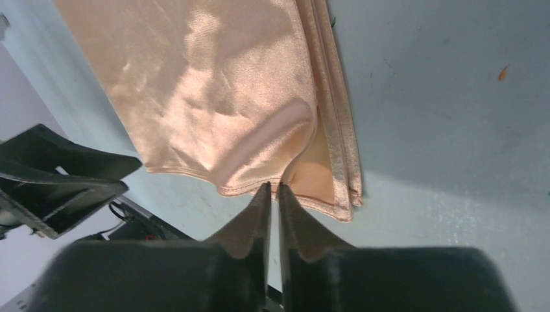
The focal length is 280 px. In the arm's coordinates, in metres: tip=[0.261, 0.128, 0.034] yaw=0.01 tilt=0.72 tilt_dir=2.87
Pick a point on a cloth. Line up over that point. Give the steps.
Cloth: at (218, 71)
Where the gripper would land: (298, 167)
Error right in the picture ≈ -0.061 m
Error up in the picture ≈ 0.042 m
Picture right, in the arm's axes = (cos(yaw), sin(yaw)) = (cos(0.01), sin(0.01)) = (1.000, 0.010)
Picture up, in the arm's axes = (-sin(yaw), cos(yaw)) = (-0.010, 1.000)
Move = error right × picture right + error up × picture up = -0.061 × (1.000, 0.010) + 0.042 × (-0.010, 1.000) = (-0.061, 0.041) m
Target = tip + move = (0.261, 0.128) + (-0.061, 0.041) = (0.200, 0.169) m
Length of the move = √((-0.061)² + 0.041²) = 0.073 m
Already lined up (within 0.02 m)? 0.073 ≥ 0.02, so no
